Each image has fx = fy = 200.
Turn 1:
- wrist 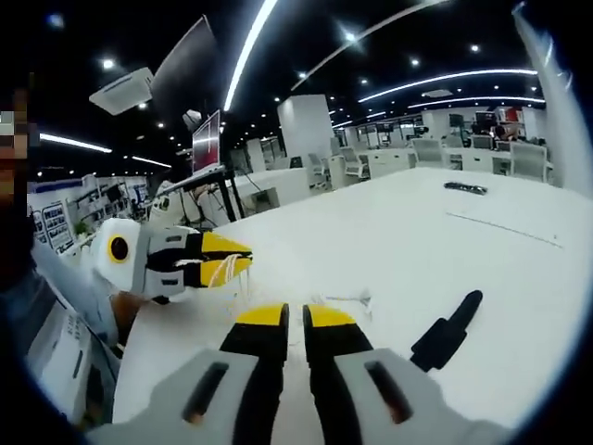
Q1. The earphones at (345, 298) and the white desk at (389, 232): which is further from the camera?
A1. The white desk is the farther one.

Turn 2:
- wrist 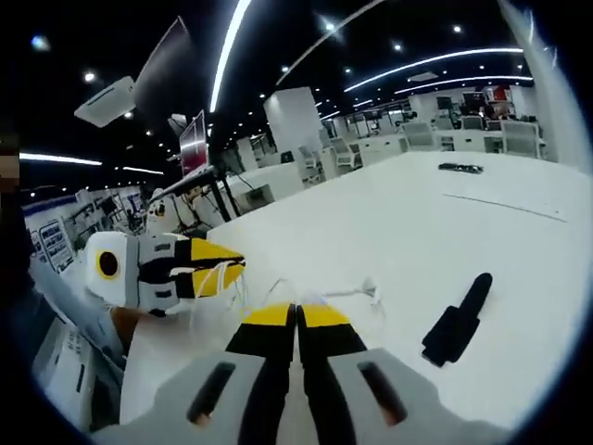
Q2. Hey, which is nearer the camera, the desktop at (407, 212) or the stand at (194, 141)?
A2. The desktop, by the look of it.

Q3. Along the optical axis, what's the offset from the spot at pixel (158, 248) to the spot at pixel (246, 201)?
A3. About 229 cm further away.

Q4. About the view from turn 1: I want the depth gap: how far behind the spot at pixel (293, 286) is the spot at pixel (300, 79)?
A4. Estimated 333 cm.

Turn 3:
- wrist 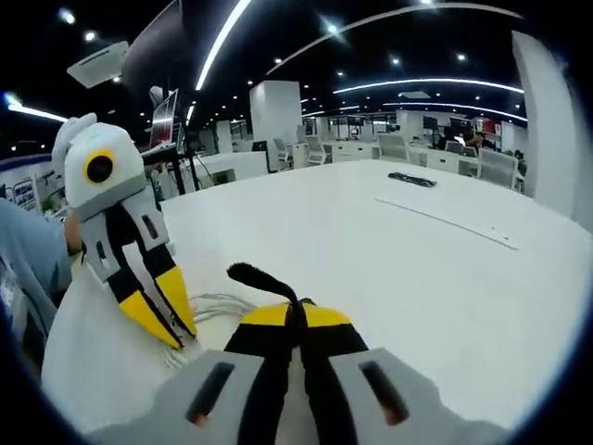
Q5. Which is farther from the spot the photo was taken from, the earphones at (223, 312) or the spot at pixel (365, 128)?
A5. The spot at pixel (365, 128) is deeper.

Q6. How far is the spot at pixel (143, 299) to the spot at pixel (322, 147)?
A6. Estimated: 338 cm.

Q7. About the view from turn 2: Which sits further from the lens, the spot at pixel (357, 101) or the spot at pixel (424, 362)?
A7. The spot at pixel (357, 101).

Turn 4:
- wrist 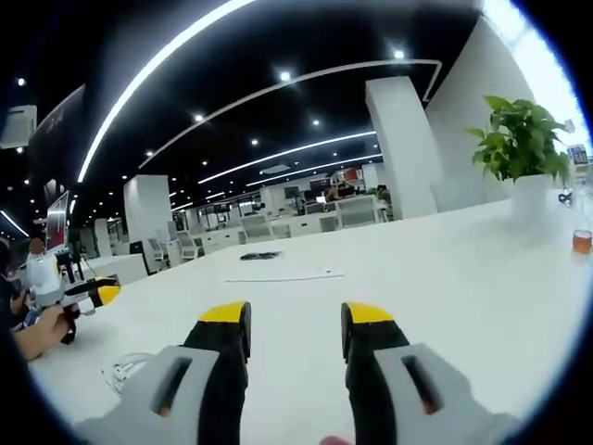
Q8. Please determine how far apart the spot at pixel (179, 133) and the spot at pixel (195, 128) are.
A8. They're about 34 cm apart.

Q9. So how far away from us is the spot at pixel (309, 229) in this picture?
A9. About 228 cm from the camera.

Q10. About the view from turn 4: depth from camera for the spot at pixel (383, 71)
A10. Depth: 206 cm.

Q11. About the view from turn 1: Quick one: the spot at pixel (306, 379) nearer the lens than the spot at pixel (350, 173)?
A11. yes

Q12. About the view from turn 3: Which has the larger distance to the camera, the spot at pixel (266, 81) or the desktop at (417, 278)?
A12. I'd go with the spot at pixel (266, 81).

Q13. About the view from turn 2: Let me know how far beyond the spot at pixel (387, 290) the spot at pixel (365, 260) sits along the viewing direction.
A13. Roughly 6 cm.

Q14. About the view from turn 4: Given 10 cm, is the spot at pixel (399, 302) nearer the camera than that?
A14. no

